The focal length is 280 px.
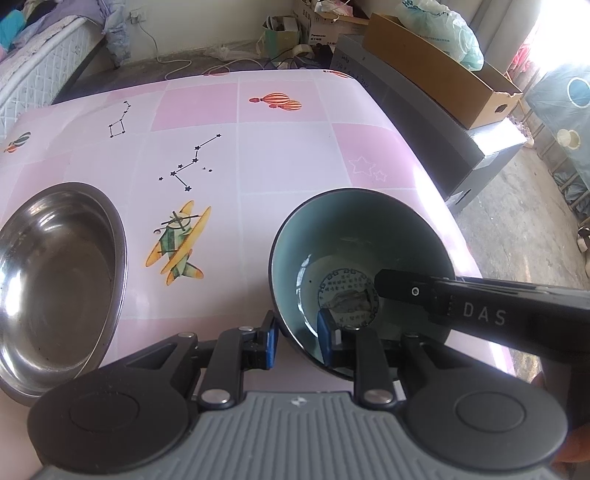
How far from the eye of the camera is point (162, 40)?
1079 mm

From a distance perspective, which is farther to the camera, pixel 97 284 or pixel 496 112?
pixel 496 112

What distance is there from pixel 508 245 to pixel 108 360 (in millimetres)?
1295

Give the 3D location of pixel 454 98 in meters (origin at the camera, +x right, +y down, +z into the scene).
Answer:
(0.349, -0.342, 0.468)

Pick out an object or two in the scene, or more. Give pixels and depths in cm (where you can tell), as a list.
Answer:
- grey crate [423, 99]: 53.0 cm
- stainless steel bowl [55, 280]
- cardboard box [442, 70]: 45.0 cm
- ceramic bowl [350, 229]: 18.1 cm
- pink table [288, 155]: 25.6 cm

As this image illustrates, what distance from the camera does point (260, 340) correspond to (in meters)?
0.105

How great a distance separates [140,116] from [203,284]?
238mm

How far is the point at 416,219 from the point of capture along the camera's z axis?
0.163 meters

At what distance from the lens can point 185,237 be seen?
206 mm

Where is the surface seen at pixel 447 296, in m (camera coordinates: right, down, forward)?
(0.068, 0.020, 0.110)

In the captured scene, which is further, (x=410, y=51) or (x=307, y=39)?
(x=307, y=39)

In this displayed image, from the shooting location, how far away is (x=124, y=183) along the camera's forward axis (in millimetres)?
221

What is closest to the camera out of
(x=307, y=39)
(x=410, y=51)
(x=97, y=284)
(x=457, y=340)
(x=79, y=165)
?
(x=97, y=284)

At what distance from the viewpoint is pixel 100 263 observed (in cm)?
17.9

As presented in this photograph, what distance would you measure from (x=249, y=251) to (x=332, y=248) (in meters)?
0.064

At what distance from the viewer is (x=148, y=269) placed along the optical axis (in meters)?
0.190

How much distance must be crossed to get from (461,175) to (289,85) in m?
0.448

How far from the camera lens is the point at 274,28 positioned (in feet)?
3.416
